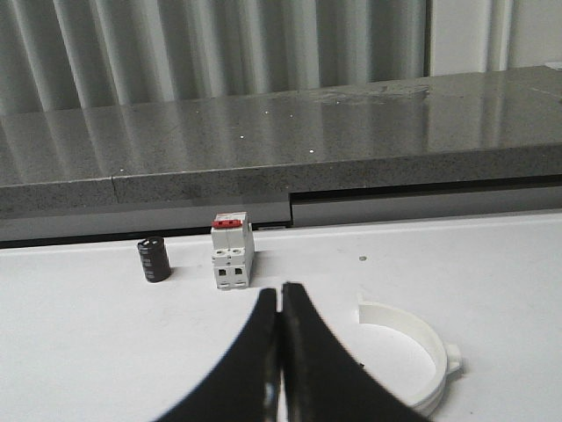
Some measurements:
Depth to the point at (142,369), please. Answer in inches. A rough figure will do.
15 inches.
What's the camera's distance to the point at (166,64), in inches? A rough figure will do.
41 inches.
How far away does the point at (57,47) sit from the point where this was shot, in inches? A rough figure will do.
42 inches.
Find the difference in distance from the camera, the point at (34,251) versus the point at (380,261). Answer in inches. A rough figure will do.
5 inches.
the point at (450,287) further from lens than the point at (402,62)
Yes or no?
No.
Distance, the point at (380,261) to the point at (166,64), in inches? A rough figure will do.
30 inches.
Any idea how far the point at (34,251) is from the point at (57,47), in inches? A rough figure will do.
26 inches.
